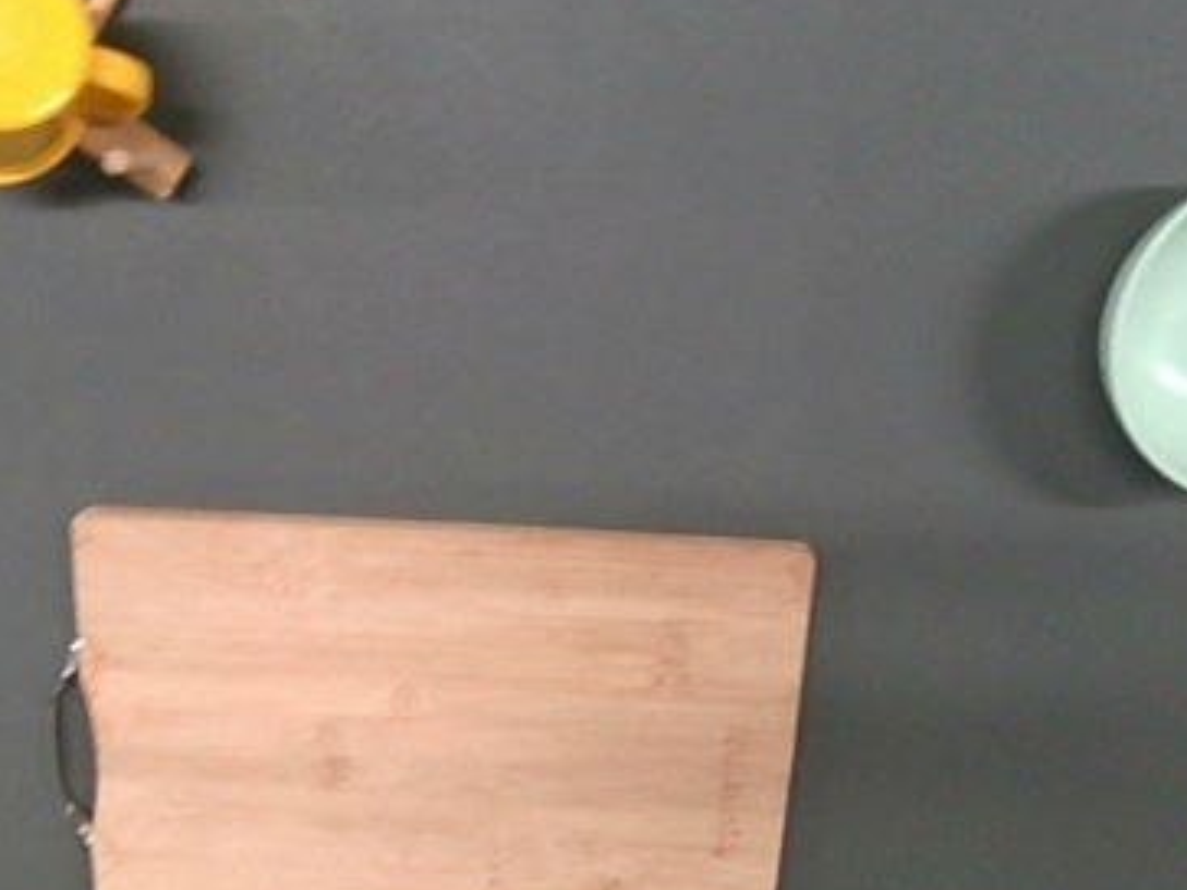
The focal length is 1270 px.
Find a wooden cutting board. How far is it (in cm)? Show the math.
Position in the image: (433, 757)
Opposite edges: (94, 741), (790, 778)
Apparent size = √((790 − 94)² + (778 − 741)²) = 697 px
True size ≈ 32.8 cm
Distance = focal length × true size / apparent size = 1270 × 32.8 / 697 = 59.8 cm
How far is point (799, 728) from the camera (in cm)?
59.5
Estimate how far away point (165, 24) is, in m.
0.52
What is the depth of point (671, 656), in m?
0.57
